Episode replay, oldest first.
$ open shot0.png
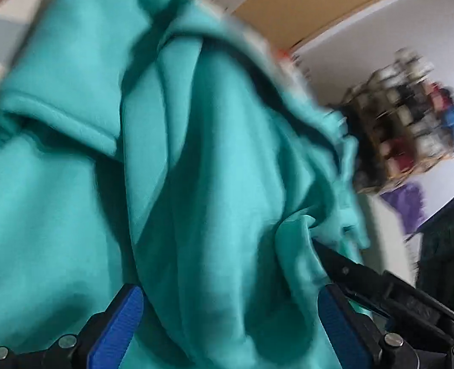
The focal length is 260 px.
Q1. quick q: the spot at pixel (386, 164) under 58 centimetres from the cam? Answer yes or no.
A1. no

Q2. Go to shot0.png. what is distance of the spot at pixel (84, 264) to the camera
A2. 10.5 centimetres

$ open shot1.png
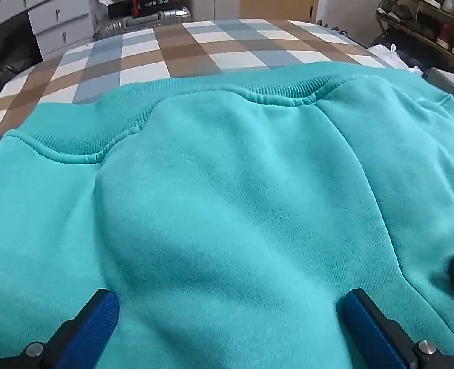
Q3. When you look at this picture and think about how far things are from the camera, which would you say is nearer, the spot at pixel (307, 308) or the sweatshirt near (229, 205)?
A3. the spot at pixel (307, 308)

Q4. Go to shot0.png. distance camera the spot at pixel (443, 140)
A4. 97.1 centimetres

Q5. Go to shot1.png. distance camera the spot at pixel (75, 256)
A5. 10.5 centimetres

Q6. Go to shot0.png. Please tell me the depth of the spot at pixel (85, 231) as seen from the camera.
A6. 11.2 centimetres

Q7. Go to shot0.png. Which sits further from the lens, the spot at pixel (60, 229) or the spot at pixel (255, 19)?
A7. the spot at pixel (255, 19)

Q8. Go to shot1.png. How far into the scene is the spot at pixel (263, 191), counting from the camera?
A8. 11.8 centimetres

